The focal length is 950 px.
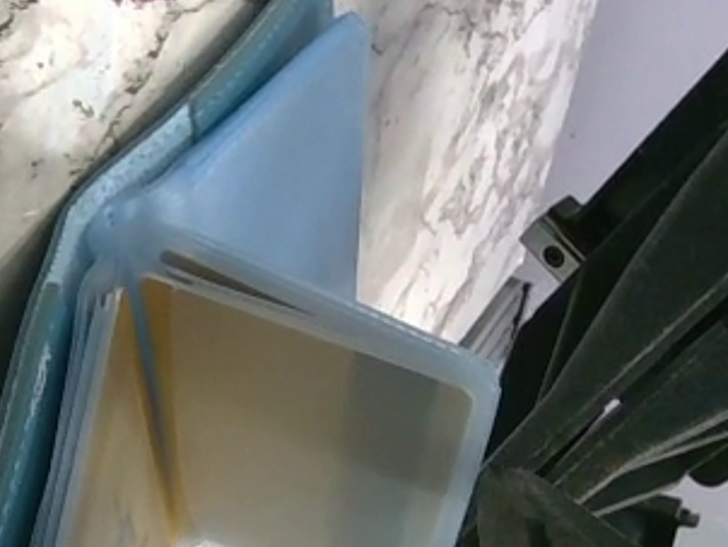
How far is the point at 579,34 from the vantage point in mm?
640

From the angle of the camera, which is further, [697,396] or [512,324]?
[512,324]

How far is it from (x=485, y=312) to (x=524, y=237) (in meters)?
0.414

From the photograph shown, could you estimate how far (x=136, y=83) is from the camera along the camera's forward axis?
5.91 inches

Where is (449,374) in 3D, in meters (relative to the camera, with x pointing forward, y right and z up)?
(0.137, 0.012, -0.015)

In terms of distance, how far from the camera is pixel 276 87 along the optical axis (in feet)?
0.570

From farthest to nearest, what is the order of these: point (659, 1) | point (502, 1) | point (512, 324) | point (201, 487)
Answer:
point (512, 324) → point (659, 1) → point (502, 1) → point (201, 487)

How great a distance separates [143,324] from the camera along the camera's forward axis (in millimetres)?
145

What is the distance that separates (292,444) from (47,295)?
4.9 centimetres

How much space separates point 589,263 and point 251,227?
0.274 ft

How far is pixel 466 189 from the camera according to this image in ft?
1.430

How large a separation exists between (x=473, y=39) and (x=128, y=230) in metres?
0.243

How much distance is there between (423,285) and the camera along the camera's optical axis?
0.415m

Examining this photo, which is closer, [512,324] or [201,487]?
[201,487]

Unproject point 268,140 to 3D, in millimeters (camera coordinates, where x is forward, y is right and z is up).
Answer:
(172, -17, 23)

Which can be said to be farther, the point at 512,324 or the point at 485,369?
the point at 512,324

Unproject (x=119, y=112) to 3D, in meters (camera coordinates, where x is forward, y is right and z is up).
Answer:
(0.148, -0.038, 0.025)

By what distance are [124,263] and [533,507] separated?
0.068 m

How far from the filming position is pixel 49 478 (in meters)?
0.120

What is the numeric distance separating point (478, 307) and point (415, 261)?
0.216 metres

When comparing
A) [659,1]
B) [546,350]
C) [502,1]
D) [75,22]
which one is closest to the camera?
[75,22]

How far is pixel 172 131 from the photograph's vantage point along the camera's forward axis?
156 mm

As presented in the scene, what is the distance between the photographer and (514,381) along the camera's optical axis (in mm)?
221
